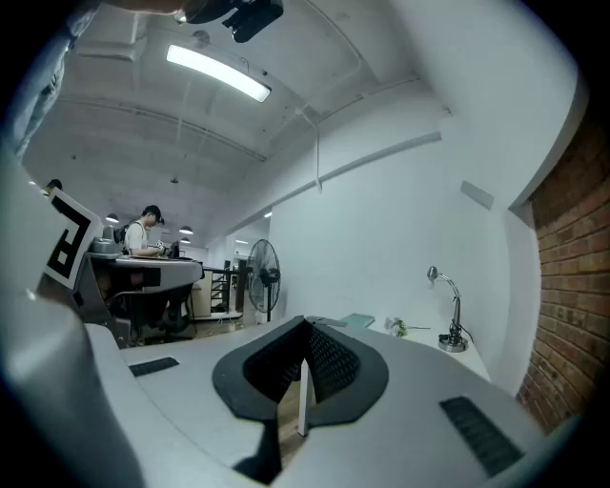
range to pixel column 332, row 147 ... 144.6 cm
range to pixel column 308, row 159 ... 170.3 cm
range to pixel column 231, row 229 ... 355.2 cm
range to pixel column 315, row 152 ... 163.2 cm
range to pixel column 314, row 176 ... 156.1 cm
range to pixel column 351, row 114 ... 129.9 cm
